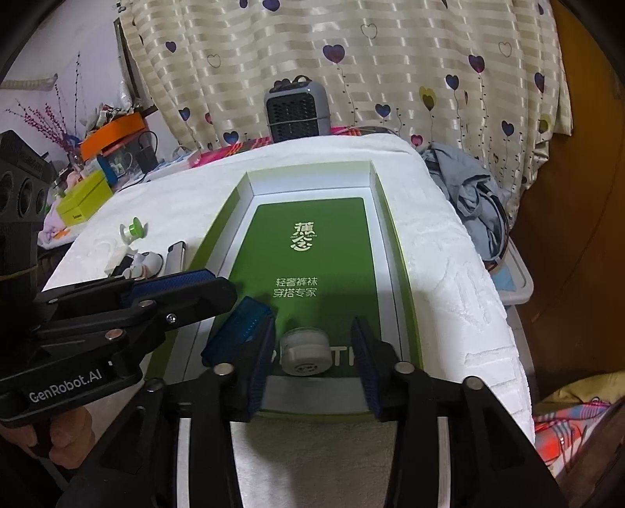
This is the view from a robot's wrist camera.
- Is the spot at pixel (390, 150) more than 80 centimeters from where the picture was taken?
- No.
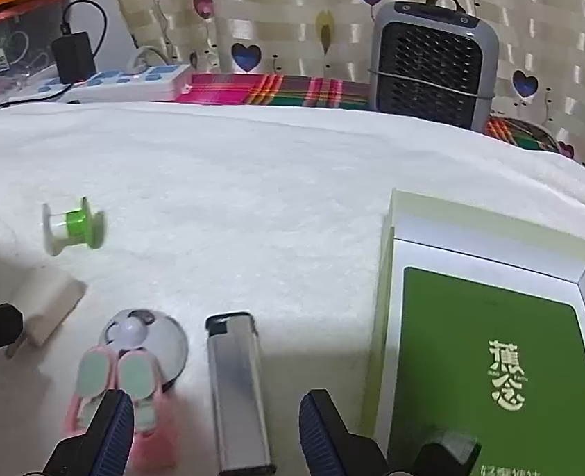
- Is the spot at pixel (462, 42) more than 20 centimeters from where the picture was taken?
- Yes.
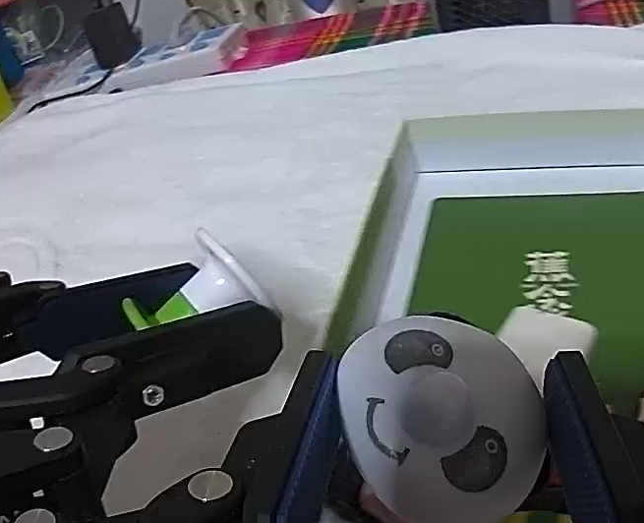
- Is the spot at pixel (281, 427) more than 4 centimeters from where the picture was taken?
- Yes.
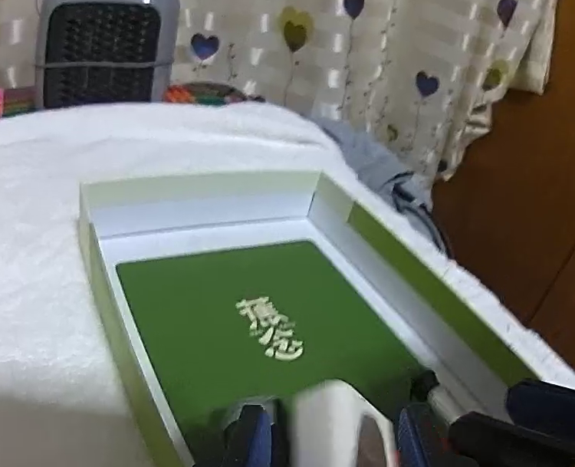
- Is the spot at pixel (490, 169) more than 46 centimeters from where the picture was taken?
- Yes.
